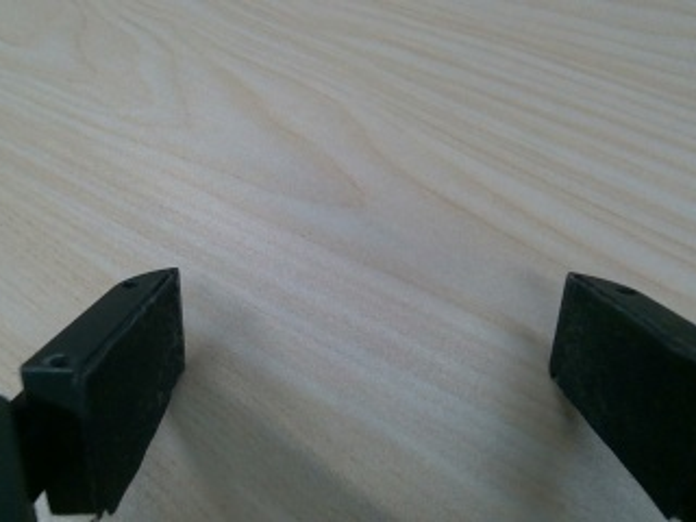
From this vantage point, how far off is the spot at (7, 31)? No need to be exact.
15 centimeters

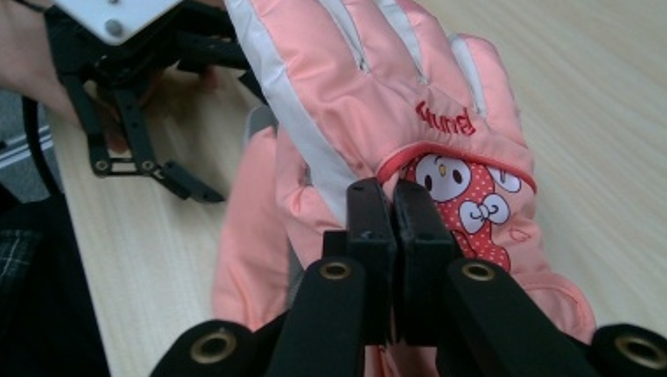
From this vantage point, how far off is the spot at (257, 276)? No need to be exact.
20 centimeters

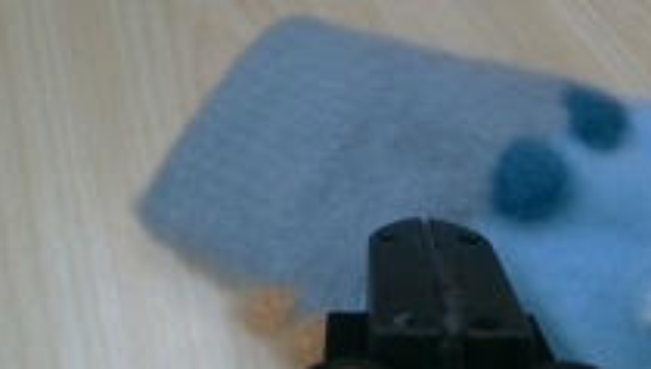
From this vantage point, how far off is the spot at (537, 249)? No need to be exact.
10 centimeters

